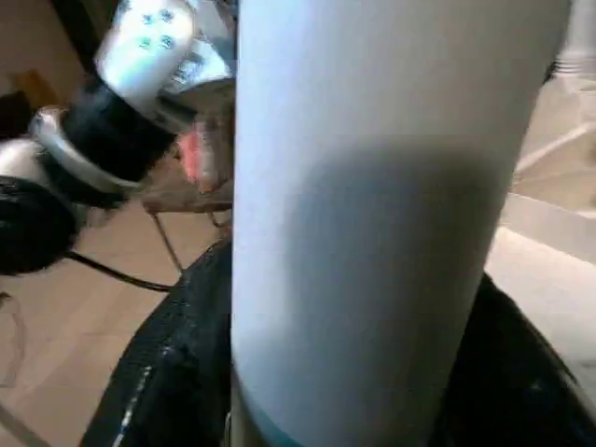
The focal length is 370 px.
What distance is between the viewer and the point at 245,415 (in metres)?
0.069

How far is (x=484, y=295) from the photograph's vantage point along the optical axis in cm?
7.2

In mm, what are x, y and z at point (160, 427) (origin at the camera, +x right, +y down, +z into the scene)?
(-20, 30, 53)

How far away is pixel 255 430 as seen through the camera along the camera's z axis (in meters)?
0.068

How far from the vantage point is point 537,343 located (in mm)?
63

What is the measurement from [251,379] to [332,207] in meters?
0.036

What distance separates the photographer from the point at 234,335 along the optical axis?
67mm

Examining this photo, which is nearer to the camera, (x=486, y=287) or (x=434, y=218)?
(x=434, y=218)

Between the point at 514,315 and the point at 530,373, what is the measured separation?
0.038 ft

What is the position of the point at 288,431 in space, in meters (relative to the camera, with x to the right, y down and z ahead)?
(-0.002, 0.037, 0.064)

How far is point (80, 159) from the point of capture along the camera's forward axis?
242mm

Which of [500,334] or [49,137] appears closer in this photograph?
[500,334]

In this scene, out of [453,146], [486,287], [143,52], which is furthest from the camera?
[143,52]

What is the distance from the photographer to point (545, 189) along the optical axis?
0.339 meters

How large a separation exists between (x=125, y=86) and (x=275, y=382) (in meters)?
0.223

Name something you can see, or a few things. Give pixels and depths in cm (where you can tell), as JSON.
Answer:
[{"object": "light wooden floor", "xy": [66, 308]}, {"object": "flat white tabletop", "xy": [550, 252]}, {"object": "thick white table leg", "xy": [373, 215], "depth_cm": 4.8}]

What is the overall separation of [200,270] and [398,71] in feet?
0.177

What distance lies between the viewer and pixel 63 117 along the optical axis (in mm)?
244
